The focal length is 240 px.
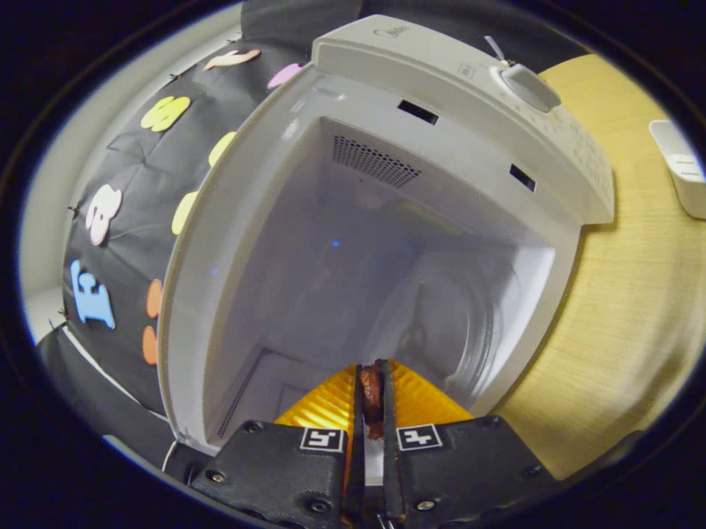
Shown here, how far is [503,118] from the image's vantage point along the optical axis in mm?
81

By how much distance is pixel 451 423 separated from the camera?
61 mm

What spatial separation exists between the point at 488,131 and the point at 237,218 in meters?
0.137

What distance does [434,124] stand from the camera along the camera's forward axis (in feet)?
0.320

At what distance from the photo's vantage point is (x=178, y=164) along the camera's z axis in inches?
20.68

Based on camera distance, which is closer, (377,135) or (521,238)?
(377,135)

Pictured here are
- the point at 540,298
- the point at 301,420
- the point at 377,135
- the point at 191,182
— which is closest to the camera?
the point at 301,420

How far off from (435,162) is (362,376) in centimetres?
13.4

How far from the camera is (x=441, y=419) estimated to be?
0.230ft

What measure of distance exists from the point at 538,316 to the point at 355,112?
18.0 cm

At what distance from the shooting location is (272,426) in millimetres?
61

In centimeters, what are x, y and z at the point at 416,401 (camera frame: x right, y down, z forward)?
(2.8, 7.0, 8.7)

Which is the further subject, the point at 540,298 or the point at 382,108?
the point at 540,298

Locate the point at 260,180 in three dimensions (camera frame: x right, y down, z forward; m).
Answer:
(-0.039, -0.040, 0.087)

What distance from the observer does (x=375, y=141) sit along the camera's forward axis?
0.101m

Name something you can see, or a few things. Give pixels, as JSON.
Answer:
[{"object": "glass turntable", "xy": [455, 323]}, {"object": "control knob", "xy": [529, 84]}]

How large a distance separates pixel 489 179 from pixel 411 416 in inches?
5.42

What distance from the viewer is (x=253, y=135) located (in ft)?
0.270
